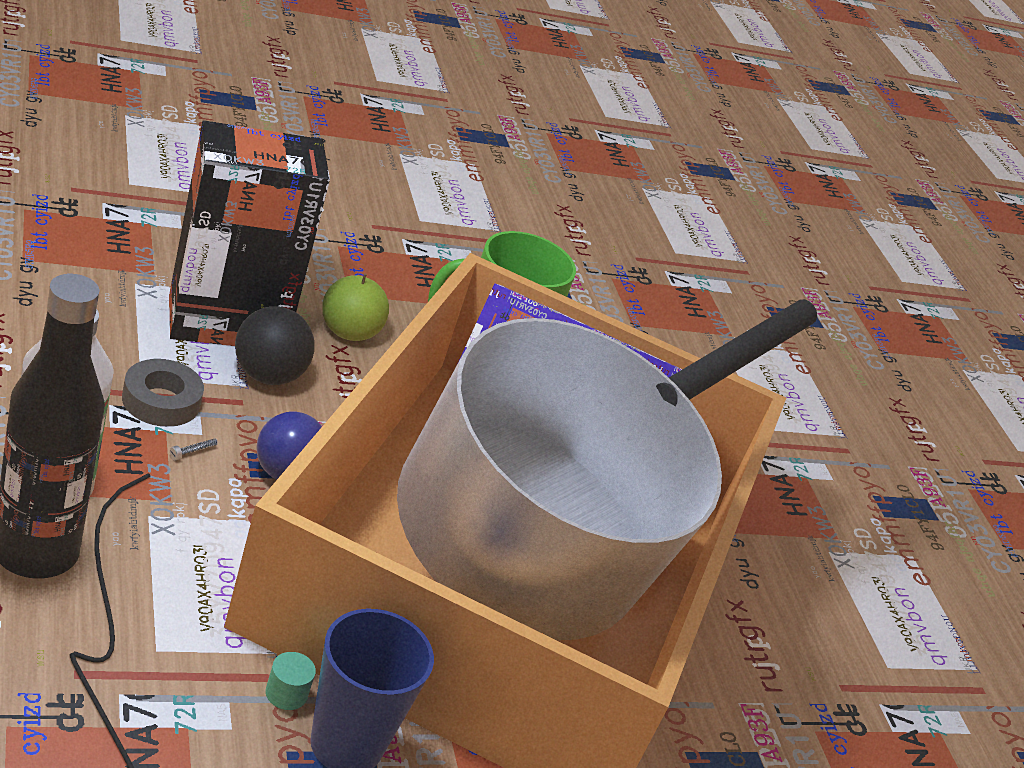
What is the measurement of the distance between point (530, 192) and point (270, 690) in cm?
80.6

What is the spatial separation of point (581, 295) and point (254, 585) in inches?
24.16

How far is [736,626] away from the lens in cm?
124.1

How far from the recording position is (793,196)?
6.186 feet

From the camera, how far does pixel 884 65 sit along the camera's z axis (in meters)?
2.33

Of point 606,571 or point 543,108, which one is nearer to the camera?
point 606,571

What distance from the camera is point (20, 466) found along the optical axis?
3.321 ft

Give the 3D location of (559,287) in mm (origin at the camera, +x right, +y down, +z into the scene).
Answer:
(42, -85, 1351)

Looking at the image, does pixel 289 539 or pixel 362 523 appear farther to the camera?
pixel 362 523

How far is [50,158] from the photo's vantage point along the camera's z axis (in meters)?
1.48

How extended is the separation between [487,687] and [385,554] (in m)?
0.19

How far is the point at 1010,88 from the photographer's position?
94.73 inches

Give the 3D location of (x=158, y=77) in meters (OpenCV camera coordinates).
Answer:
(-0.384, -0.333, 1.665)

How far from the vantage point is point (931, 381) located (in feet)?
5.36

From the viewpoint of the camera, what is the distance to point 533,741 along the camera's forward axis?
1.04m

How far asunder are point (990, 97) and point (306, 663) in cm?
169.0

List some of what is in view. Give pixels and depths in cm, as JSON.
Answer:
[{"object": "cylinder", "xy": [290, 680], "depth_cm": 103.1}, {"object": "bottle", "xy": [52, 439], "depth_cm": 99.4}]

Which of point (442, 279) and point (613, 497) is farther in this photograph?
point (442, 279)
